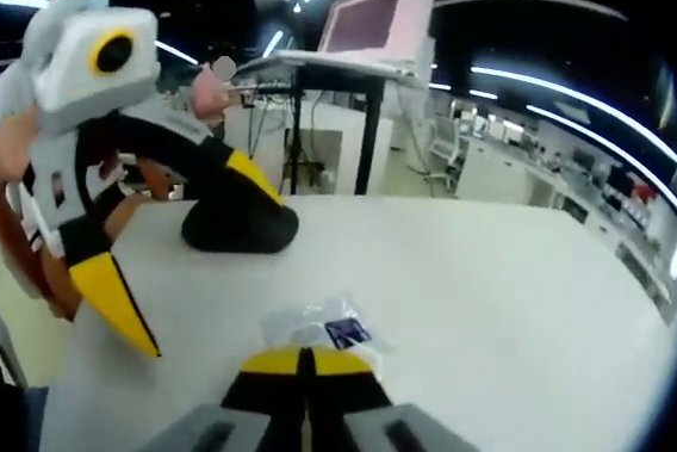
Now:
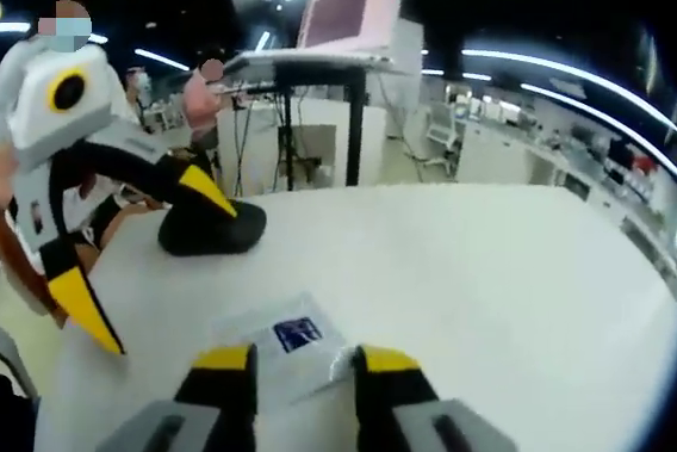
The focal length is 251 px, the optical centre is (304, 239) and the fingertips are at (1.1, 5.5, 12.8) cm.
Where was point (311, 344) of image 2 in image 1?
[358, 345]
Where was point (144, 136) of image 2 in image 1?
[186, 115]
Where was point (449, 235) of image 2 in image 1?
[468, 250]
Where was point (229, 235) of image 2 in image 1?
[266, 233]
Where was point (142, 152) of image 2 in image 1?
[185, 131]
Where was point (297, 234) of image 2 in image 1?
[329, 238]
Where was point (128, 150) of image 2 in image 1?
[169, 128]
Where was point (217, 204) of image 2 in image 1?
[268, 195]
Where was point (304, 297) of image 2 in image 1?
[346, 299]
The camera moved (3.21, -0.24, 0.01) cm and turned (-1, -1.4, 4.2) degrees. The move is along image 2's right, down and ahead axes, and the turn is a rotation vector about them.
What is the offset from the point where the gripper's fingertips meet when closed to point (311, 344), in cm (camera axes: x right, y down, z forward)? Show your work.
Match in image 1: (358, 345)
Lens distortion: small
Corrected for the turn = (358, 345) rotated by (1, 1.4, -4.2) degrees = (372, 336)
Disparity in x = 372 - 311 = 61 px
Pixels from centre = 372 - 304 = 68 px
Depth = (focal length * move right - pixels from centre * move ahead) / disparity = (251 * 3.21 - 68 * 0.01) / 61 = (805.71 - 0.68) / 61 = 805.03 / 61 = 13.2 cm
Right of the camera ~ 0.4 cm
Down from the camera ~ 5.9 cm
From the fingertips = (right, down, depth) - fingertips = (0.4, 5.9, 13.2) - (1.1, 5.5, 12.8) = (-0.7, 0.4, 0.4) cm
Between the fingers? yes
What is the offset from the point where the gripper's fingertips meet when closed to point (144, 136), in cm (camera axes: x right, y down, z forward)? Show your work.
Match in image 1: (186, 115)
Lens distortion: too large to triangulate
Depth by eye ~ 14.7 cm
Right of the camera ~ -11.8 cm
Down from the camera ~ -7.6 cm
From the fingertips = (right, down, depth) - fingertips = (-11.8, -7.6, 14.7) - (1.1, 5.5, 12.8) = (-12.9, -13.1, 1.9) cm
Between the fingers? no
